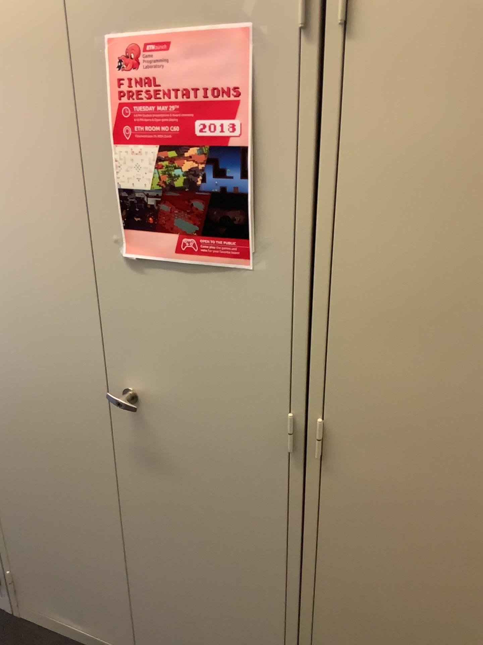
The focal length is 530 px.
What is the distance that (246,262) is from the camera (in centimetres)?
104

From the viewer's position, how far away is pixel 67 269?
1.24 meters

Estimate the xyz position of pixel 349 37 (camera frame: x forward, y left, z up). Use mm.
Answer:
(845, -173, 439)

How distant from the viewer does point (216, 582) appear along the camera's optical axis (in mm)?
1371

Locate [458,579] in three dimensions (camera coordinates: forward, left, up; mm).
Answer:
(1076, -438, -532)

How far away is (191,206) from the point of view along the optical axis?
3.42 feet

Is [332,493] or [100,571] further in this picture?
[100,571]

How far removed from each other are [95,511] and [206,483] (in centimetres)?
40

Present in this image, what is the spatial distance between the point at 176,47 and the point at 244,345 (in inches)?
22.5

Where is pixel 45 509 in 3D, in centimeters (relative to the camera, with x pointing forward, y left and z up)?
(157, 57, -57)

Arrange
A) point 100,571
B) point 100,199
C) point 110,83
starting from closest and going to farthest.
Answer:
point 110,83 → point 100,199 → point 100,571

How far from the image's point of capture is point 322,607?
125cm

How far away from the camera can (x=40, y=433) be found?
4.83 feet

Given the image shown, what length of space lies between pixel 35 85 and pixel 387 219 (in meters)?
0.77

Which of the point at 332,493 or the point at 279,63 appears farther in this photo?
the point at 332,493

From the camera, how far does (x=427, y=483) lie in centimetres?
104

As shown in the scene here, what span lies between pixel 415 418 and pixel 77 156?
0.86 meters

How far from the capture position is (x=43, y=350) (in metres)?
1.36

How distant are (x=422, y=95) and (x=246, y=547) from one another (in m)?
1.05

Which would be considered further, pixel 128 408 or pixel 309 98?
pixel 128 408

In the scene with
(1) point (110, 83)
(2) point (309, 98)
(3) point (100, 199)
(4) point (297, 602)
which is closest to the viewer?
(2) point (309, 98)

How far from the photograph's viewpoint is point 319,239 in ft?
3.18

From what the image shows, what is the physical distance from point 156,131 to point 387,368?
0.63 m
